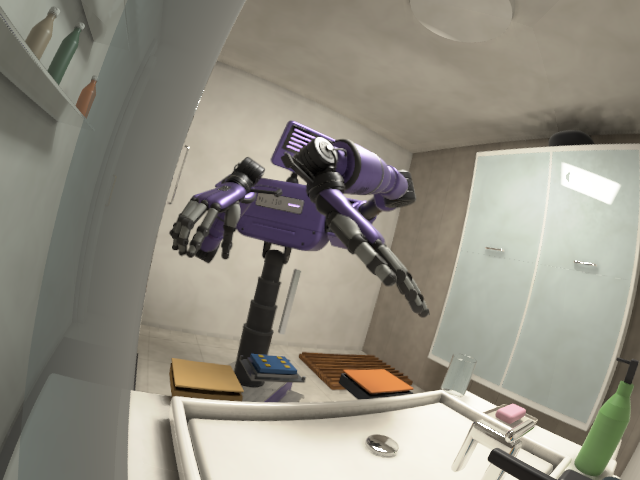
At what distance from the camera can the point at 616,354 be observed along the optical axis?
1167 millimetres

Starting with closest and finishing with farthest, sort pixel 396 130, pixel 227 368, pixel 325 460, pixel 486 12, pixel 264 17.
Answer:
pixel 325 460 < pixel 227 368 < pixel 486 12 < pixel 264 17 < pixel 396 130

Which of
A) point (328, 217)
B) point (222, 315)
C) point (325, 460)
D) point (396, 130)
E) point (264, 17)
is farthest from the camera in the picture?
point (396, 130)

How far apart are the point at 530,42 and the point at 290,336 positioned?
3.344 metres

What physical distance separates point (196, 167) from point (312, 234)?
1.678m

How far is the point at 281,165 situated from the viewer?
1562 millimetres

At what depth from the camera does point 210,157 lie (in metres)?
2.691

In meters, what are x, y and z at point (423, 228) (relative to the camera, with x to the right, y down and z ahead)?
(1.161, -0.129, 3.398)

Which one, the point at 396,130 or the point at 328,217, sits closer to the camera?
the point at 328,217

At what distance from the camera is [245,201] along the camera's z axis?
1097mm

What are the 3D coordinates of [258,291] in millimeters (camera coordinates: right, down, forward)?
(-326, 273, 1632)

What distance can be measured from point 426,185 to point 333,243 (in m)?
2.333

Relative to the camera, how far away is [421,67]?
2.002 m

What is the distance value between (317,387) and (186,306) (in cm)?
140.4

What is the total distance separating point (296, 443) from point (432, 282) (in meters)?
2.973

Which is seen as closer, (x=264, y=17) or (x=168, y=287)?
(x=264, y=17)

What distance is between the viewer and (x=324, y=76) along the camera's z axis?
2.538 meters

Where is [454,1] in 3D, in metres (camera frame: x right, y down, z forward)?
(0.697, -1.236, 1.195)

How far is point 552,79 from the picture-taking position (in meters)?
1.502

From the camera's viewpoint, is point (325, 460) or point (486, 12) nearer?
point (325, 460)

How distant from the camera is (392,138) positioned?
3.551 meters

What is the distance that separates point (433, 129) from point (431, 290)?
1.669 metres

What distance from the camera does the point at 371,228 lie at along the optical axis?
631 millimetres
